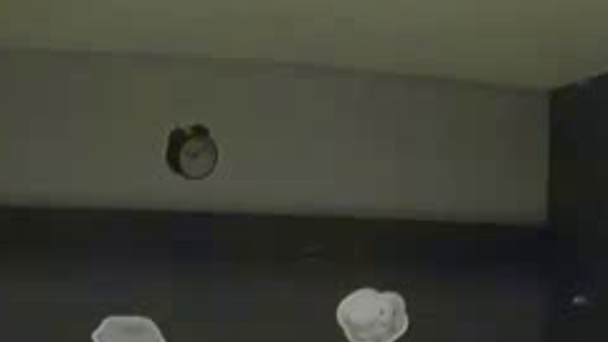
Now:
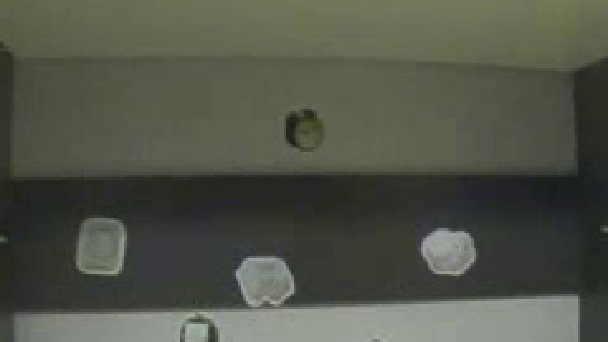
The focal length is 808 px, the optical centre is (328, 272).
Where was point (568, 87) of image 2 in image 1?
[543, 110]
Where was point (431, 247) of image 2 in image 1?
[351, 311]
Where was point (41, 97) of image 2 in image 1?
out of view
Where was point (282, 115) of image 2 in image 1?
[165, 131]
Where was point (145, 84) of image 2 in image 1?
out of view
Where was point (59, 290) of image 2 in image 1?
out of view
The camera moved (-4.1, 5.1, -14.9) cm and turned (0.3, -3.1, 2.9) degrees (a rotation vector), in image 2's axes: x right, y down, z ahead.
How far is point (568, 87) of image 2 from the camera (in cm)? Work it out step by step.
Match in image 1: (543, 110)
Lens distortion: too large to triangulate
Depth ~ 67.0 cm
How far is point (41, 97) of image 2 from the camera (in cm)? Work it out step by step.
Match in image 1: out of view, so can't triangulate
Depth ~ 59.8 cm
